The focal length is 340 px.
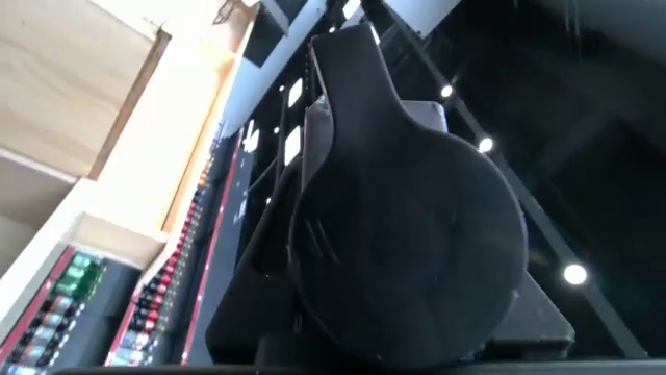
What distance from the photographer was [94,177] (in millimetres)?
571

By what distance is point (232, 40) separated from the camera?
139.6cm

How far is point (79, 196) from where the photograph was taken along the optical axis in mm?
536

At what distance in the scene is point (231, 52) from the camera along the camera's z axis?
4.147 ft
